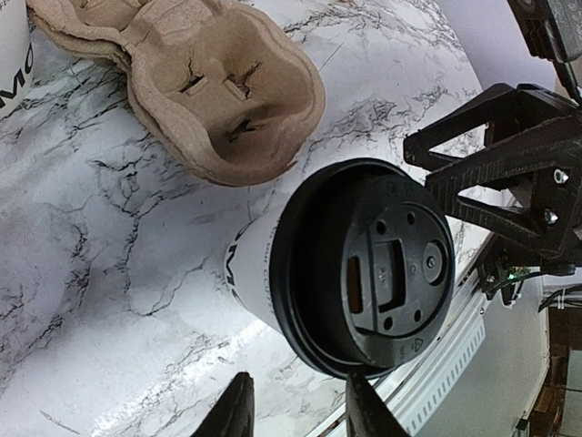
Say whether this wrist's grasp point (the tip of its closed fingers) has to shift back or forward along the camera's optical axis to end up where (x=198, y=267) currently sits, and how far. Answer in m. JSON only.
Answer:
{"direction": "forward", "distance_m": 0.093}

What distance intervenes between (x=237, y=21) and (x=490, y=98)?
0.517ft

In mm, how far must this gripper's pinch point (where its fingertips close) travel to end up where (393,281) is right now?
48

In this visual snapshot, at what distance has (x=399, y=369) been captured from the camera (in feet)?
0.893

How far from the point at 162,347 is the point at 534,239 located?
21.5cm

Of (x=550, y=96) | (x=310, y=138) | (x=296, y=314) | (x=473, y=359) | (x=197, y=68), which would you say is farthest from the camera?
(x=473, y=359)

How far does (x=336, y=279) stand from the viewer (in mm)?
87

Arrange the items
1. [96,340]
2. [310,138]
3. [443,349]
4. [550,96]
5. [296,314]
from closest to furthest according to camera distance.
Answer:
[296,314], [550,96], [96,340], [310,138], [443,349]

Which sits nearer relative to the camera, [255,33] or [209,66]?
[255,33]

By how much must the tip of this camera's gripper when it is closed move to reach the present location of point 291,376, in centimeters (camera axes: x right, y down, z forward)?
(-0.5, 6.0, 11.7)

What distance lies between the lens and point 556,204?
10.6 cm

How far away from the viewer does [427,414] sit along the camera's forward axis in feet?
0.955

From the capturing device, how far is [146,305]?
6.57 inches

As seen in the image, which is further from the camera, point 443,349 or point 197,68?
point 443,349

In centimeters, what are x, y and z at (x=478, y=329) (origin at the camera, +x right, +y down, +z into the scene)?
(25.2, 14.5, 35.8)

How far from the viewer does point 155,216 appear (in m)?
0.176

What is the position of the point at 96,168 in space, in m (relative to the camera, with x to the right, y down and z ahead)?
(-0.122, -0.034, 0.158)

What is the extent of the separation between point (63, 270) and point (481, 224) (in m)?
0.226

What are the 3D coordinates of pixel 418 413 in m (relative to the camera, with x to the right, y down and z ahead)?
(0.138, 0.213, 0.283)

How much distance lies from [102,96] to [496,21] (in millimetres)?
628

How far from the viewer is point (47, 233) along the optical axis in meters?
0.140

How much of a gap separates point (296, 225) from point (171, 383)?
0.147 meters

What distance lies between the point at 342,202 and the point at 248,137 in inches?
4.13

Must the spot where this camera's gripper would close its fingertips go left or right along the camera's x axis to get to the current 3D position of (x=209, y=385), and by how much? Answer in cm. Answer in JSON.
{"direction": "left", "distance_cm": 5.9}

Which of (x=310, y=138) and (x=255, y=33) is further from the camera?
(x=310, y=138)

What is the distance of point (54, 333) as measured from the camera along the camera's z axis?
13.4cm

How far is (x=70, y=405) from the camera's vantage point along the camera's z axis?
0.430ft
